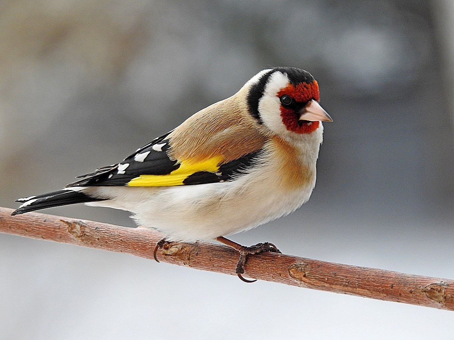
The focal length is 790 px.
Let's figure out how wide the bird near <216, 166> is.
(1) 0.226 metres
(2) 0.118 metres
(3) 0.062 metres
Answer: (3) 0.062 metres
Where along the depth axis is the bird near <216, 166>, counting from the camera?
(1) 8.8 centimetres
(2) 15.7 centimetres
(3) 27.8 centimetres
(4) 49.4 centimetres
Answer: (3) 27.8 centimetres
